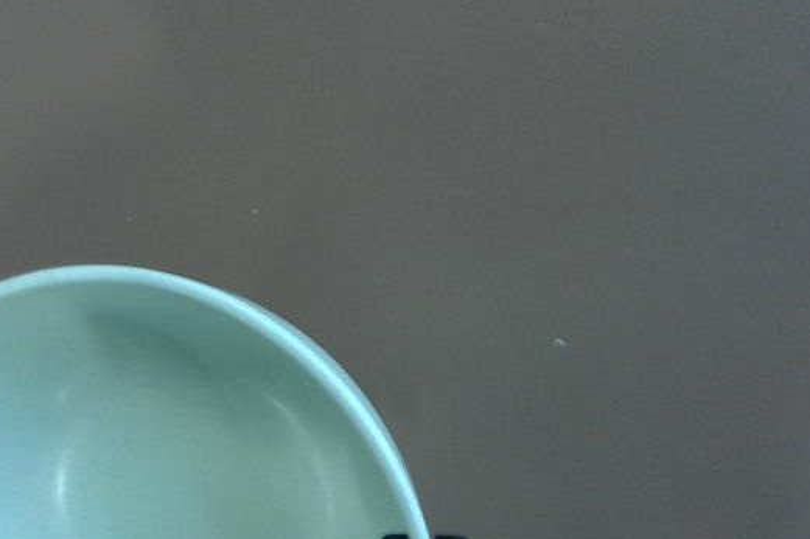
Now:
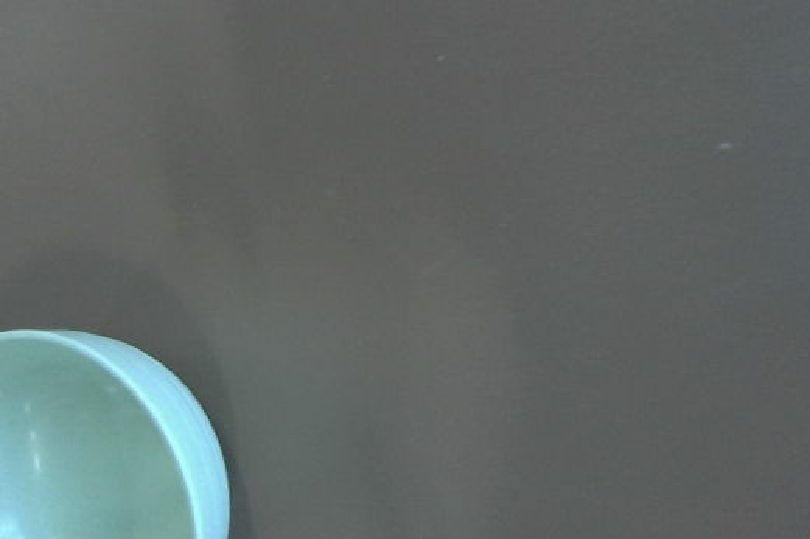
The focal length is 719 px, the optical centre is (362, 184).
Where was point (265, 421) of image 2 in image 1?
out of view
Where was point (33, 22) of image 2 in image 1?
out of view
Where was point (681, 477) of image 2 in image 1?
out of view
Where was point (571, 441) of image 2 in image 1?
out of view
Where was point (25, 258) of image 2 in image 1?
out of view
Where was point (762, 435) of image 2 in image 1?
out of view
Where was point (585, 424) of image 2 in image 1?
out of view
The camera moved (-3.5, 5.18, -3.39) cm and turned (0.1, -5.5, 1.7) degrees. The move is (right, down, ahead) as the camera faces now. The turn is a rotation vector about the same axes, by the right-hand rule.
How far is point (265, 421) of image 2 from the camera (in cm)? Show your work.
Match in image 1: out of view, so can't triangulate
Estimated depth ≈ 27.9 cm
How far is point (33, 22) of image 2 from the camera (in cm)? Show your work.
Match in image 1: out of view, so can't triangulate
Estimated depth ≈ 31.5 cm
